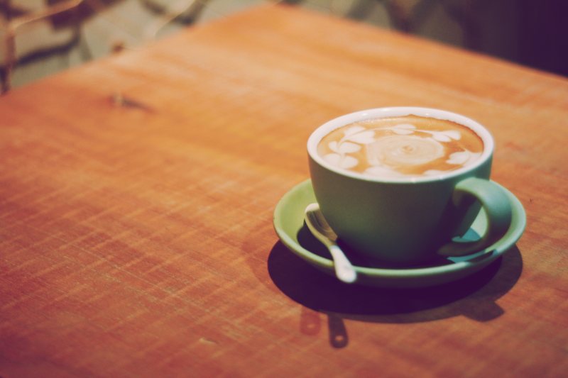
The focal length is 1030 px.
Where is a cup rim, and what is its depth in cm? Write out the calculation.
Position in the image: (392, 113)
Endpoints: (307, 140), (492, 139)
Size in pixels = sqrt((492 - 307)^2 + (140 - 139)^2) = 185 px
Actual size ≈ 11.3 cm
Distance from the camera = focal length * actual size / size in pixels = 1030 * 11.3 / 185 = 62.9 cm
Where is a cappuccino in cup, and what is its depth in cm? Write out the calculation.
Position in the image: (407, 184)
Endpoints: (309, 159), (509, 208)
Size in pixels = sqrt((509 - 309)^2 + (208 - 159)^2) = 206 px
Actual size ≈ 11.5 cm
Distance from the camera = focal length * actual size / size in pixels = 1030 * 11.5 / 206 = 57.5 cm
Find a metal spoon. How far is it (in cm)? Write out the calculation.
Position in the image: (329, 242)
Endpoints: (307, 205), (352, 281)
Size in pixels = sqrt((352 - 307)^2 + (281 - 205)^2) = 88 px
Actual size ≈ 5.1 cm
Distance from the camera = focal length * actual size / size in pixels = 1030 * 5.1 / 88 = 59.7 cm
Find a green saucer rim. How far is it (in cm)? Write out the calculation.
Position in the image: (396, 272)
Endpoints: (275, 230), (511, 247)
Size in pixels = sqrt((511 - 275)^2 + (247 - 230)^2) = 237 px
Actual size ≈ 13.2 cm
Distance from the camera = focal length * actual size / size in pixels = 1030 * 13.2 / 237 = 57.4 cm
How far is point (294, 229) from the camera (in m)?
0.62
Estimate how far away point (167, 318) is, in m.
0.58
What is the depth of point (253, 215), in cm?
67.2
